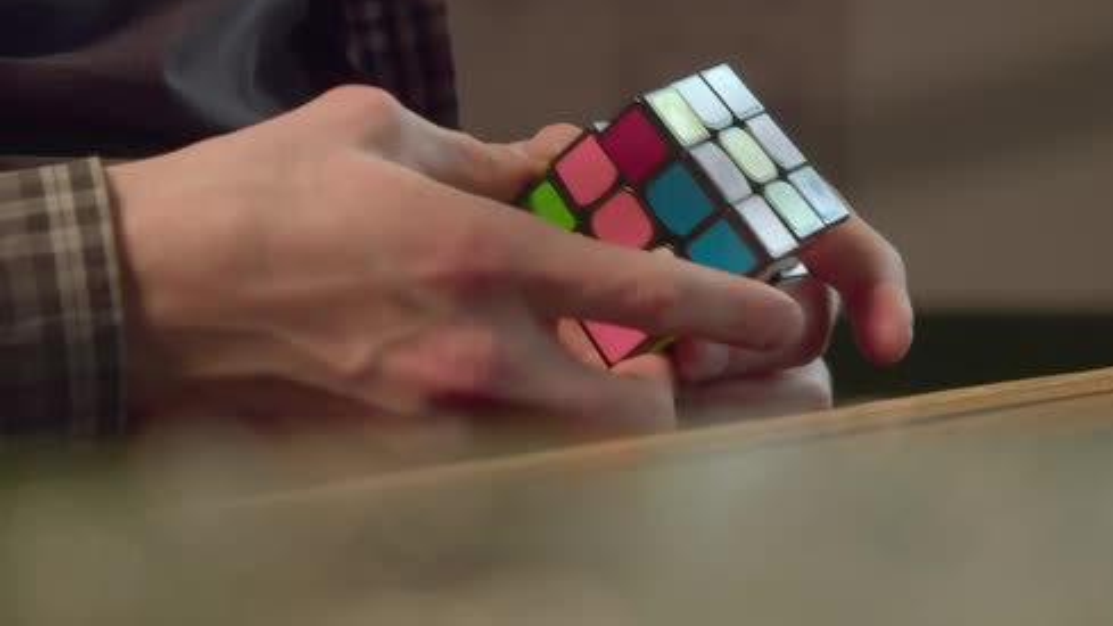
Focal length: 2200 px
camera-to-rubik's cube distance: 609 millimetres
